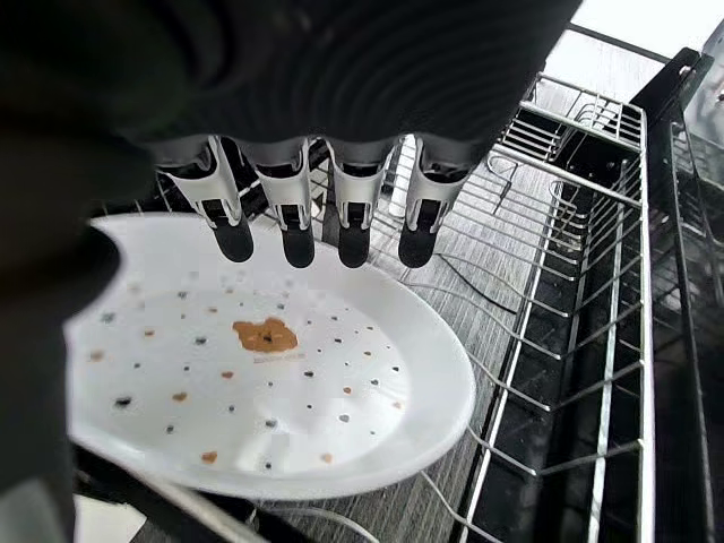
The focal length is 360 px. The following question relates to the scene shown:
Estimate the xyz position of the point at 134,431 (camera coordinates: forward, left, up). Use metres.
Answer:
(0.123, 0.072, -0.049)

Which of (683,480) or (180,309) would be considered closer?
(683,480)

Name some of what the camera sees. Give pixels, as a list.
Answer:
- white plate (283, 385)

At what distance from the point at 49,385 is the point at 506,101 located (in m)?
0.096

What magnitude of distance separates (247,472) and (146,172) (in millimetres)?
104

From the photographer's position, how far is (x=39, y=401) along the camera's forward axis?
0.198ft

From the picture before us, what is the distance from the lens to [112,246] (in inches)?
2.64

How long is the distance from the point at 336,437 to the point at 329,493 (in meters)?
0.052

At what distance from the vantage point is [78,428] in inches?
4.19

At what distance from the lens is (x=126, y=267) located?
0.671 ft

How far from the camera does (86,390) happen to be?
0.127m

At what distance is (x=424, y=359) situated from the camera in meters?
0.219

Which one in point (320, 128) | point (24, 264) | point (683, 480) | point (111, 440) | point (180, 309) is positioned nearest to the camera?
point (24, 264)

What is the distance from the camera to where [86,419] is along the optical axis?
0.117 metres

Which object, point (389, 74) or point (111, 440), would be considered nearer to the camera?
point (389, 74)

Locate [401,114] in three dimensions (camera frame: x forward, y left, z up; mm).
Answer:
(69, -11, 34)

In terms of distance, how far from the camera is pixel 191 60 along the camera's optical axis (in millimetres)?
50

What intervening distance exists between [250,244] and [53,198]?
12.8 cm
